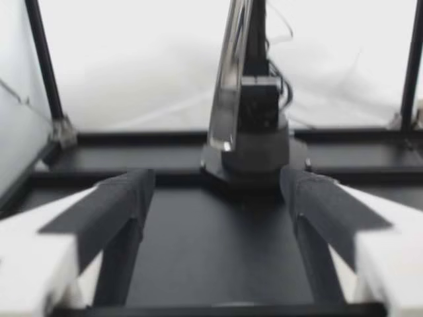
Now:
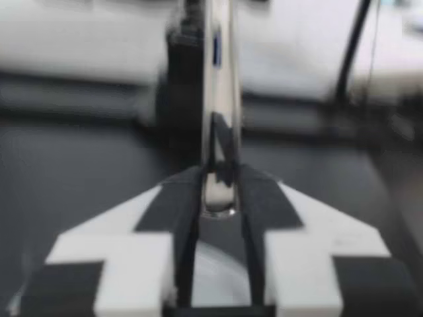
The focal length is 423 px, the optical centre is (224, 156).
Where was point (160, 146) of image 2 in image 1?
[232, 205]
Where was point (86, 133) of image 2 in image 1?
[161, 198]
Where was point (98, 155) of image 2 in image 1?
[174, 219]
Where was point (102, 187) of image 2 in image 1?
[180, 250]
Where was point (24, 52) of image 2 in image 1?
[100, 129]
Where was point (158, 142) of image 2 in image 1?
[230, 201]
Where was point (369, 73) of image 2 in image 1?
out of view
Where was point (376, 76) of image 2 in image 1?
out of view
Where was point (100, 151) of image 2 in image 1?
[175, 215]
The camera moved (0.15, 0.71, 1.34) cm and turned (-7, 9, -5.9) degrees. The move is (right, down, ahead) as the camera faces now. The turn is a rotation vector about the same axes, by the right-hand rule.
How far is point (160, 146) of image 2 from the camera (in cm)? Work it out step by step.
Same point in image 1: (232, 205)
Lens distortion: small
Without the rotation = (232, 205) rotated by (7, -9, 5.9) degrees = (163, 150)
Parallax in y = 150 - 146 = 4 px, too small to triangulate
Estimated depth ~ 66.3 cm
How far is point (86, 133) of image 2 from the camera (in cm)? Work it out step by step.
Same point in image 1: (161, 198)
Lens distortion: small
Without the rotation = (161, 198) rotated by (7, -9, 5.9) degrees = (90, 136)
Parallax in x = 90 - 86 = 4 px, too small to triangulate
Estimated depth ~ 67.5 cm
